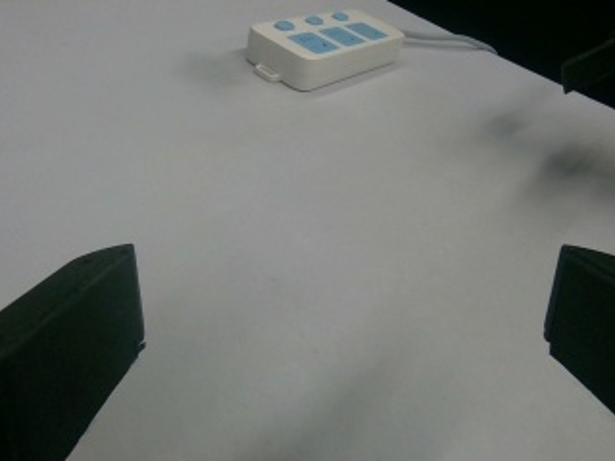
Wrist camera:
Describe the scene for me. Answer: A pale, mostly empty surface fills the view, with a small white device with light blue areas on top and a cable near the far edge. Two dark gripper fingers reach in from the lower left and right, and soft shadows fall across the surface. The area beyond the surface at the upper right is very dark.
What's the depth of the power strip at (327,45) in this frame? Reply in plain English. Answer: Its depth is about 346 mm.
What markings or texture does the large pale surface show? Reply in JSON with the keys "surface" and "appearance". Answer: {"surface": "pale grey-white tabletop", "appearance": "mostly plain and smooth, with soft blurry shadows"}
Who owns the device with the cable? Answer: The photo doesn't show who owns it, so I can't tell.
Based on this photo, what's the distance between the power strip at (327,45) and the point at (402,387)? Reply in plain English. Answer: They're about 281 mm apart.
